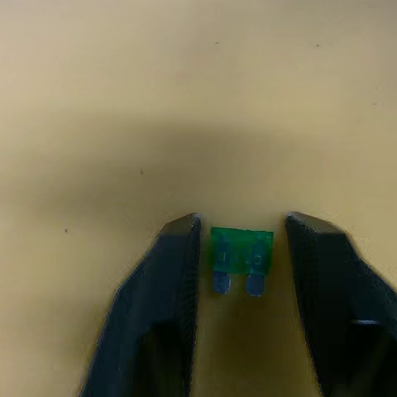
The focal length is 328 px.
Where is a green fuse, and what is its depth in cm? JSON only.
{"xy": [241, 246], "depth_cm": 9.0}
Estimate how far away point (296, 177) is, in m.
0.105
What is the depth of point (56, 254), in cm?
9.6
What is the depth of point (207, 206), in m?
0.102
